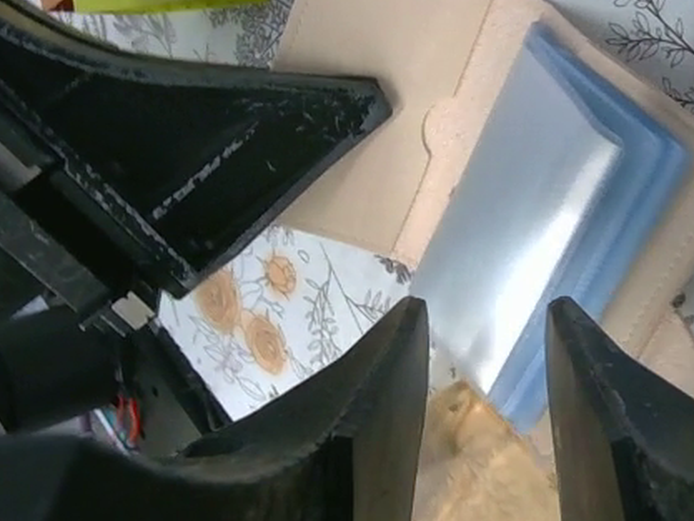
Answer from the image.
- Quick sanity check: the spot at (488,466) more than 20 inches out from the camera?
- no
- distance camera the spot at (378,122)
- 9.1 inches
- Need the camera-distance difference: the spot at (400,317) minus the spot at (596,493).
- 2.2 inches
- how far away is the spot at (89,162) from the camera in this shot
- 8.1 inches
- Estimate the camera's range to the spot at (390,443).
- 3.8 inches
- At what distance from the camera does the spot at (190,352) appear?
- 15.6 inches
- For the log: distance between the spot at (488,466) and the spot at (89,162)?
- 6.3 inches
